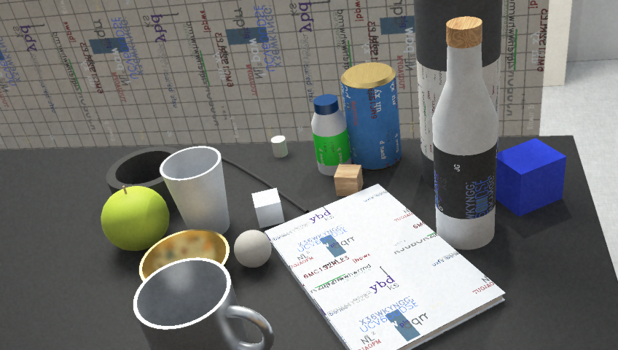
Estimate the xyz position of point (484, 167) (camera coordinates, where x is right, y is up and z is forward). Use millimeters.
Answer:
(166, 7, 568)

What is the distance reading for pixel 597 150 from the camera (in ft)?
5.90

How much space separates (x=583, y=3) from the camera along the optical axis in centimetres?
216.9

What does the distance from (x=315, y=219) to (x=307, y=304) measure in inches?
4.80

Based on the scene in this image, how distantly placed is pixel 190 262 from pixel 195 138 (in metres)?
0.81

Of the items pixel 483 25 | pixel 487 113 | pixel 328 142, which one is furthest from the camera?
pixel 328 142

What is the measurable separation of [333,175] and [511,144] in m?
0.23

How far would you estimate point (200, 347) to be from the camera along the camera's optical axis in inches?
19.52

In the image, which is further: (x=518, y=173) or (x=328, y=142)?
(x=328, y=142)

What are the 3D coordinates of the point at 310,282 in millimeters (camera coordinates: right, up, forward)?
(2, -107, 600)

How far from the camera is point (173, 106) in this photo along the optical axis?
1.29 m

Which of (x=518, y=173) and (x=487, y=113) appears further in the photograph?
(x=518, y=173)

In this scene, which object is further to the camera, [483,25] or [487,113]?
[483,25]

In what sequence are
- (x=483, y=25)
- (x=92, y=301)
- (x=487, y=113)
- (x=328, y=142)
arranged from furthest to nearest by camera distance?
(x=328, y=142)
(x=92, y=301)
(x=483, y=25)
(x=487, y=113)

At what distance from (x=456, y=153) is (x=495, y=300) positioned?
13.9 cm

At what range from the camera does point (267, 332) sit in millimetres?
499

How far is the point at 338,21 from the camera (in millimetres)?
1114

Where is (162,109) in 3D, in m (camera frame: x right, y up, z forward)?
(-0.317, 0.141, 1.304)

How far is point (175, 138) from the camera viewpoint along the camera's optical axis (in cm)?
134.1

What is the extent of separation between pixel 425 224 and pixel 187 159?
279 millimetres

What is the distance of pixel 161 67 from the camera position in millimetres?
1244

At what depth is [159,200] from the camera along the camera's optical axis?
685 millimetres

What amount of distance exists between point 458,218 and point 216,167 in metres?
0.26
